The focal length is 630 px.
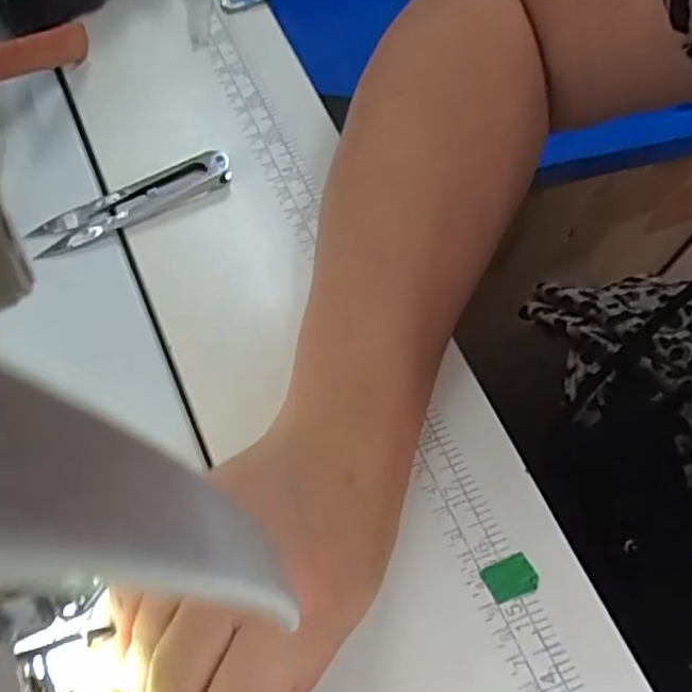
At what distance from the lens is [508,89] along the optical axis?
0.885 ft

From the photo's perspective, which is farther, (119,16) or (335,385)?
(119,16)

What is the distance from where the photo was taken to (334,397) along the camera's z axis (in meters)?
0.227

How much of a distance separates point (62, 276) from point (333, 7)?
0.578 m

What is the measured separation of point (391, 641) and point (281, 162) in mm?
234

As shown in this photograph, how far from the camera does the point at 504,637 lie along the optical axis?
236 mm

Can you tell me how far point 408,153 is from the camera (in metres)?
0.272

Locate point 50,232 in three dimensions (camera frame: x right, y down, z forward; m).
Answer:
(-0.143, -0.054, 0.300)

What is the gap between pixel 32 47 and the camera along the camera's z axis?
0.314 meters

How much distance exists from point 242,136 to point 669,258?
2.078 ft

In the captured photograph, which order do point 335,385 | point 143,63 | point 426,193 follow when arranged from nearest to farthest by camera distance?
point 335,385 → point 426,193 → point 143,63

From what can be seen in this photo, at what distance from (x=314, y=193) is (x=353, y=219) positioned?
7.3 centimetres

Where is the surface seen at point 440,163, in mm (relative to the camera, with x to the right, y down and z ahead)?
(34, -69, 271)

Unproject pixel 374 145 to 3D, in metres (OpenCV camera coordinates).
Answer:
(0.009, -0.078, 0.276)

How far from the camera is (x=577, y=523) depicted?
1.383ft

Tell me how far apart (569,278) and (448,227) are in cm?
54.9

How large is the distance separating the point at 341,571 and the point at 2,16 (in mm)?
347

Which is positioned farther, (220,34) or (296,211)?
(220,34)

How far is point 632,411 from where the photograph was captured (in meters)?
0.426

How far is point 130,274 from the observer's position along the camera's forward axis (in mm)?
303

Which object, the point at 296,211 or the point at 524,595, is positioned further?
the point at 296,211

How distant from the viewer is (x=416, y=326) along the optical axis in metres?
0.247

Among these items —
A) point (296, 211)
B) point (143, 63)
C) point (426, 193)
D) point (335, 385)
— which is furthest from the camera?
point (143, 63)
